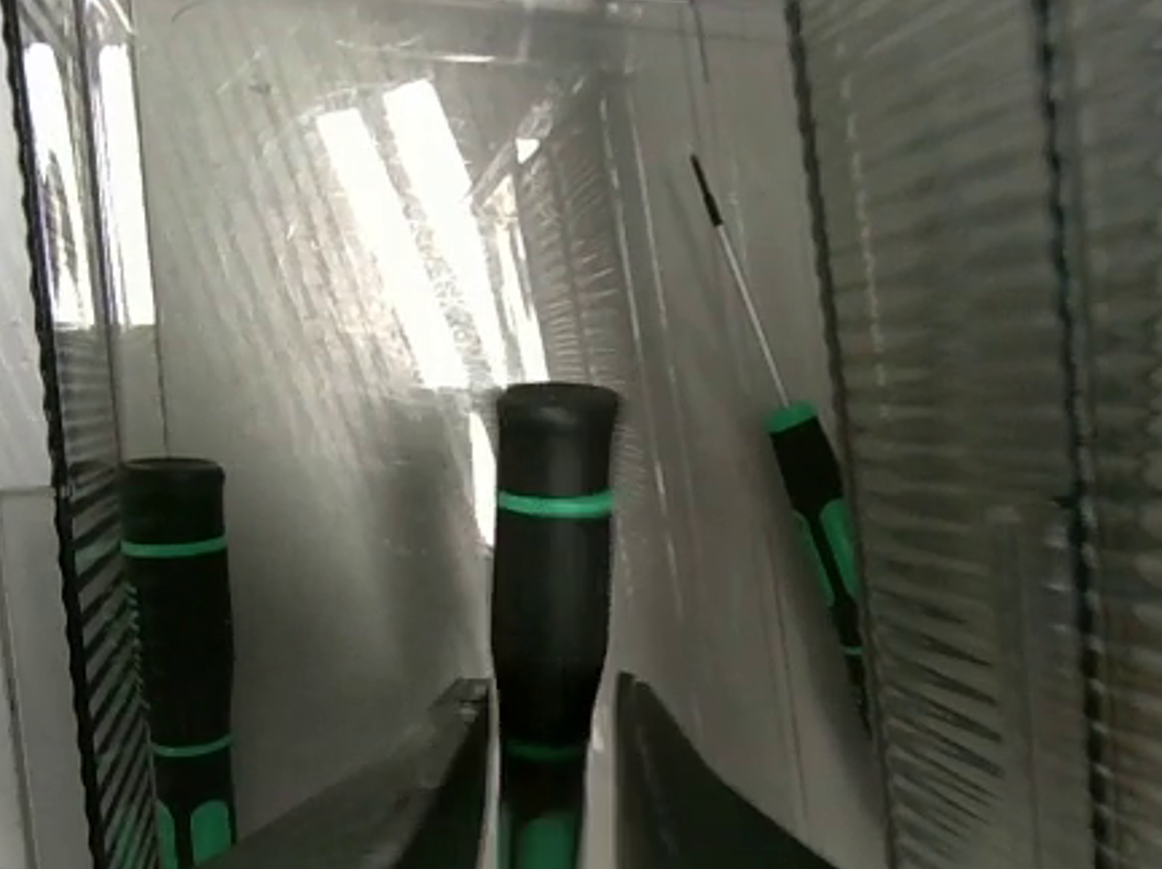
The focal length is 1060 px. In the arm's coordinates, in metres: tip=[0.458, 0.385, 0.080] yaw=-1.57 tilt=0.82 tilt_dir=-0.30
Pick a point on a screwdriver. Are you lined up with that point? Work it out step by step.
Screwdriver: at (554, 425)
Where the gripper would land, going straight down: (549, 704)
Gap right in the image ≈ -0.005 m
Gap up in the image ≈ 0.038 m
Image right, in the arm's axes = (cos(yaw), sin(yaw)) = (cos(-1.57), sin(-1.57)) = (0.001, -1.000)
Image up, in the arm's axes = (-sin(yaw), cos(yaw)) = (1.000, 0.001)
Move = gap right × image right + gap up × image up = -0.005 × (0.001, -1.000) + 0.038 × (1.000, 0.001) = (0.038, 0.005) m
New position = tip + move = (0.458, 0.385) + (0.038, 0.005) = (0.496, 0.390) m
Length of the move = √(0.038² + 0.005²) = 0.038 m
Lined up (within 0.02 m)? 0.038 ≥ 0.02, so no
